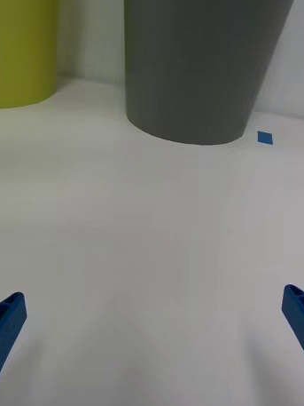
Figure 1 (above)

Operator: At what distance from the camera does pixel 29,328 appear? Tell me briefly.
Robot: I'd say 18.4 centimetres.
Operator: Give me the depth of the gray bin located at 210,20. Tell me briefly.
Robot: Its depth is about 32.1 centimetres.
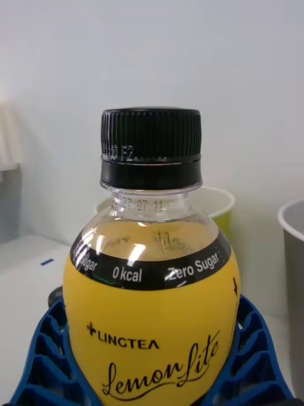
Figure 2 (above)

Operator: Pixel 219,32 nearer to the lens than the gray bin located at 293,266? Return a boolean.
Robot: false
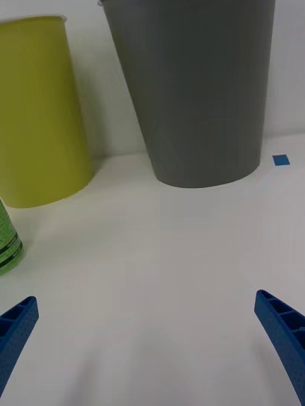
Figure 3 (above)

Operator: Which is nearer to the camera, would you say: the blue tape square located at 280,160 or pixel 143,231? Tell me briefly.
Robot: Pretty sure it's pixel 143,231.
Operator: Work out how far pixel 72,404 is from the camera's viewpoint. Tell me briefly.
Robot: About 17.0 centimetres.
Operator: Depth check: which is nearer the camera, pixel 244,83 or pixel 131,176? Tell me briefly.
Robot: Pixel 244,83 is nearer the lens.
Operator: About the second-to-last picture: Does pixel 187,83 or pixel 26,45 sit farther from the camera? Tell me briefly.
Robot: Looks like pixel 26,45.
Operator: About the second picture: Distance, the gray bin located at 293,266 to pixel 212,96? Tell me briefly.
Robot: 28.6 centimetres or so.
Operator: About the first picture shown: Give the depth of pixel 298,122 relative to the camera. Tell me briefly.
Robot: Pixel 298,122 sits about 51.6 centimetres away.
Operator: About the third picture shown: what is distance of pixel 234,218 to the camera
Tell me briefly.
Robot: That's 31.5 centimetres.
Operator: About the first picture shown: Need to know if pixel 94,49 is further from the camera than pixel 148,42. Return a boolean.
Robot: true
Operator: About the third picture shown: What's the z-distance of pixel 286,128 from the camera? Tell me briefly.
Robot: Roughly 50.1 centimetres from the viewpoint.
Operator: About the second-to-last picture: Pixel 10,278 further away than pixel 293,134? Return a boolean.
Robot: true
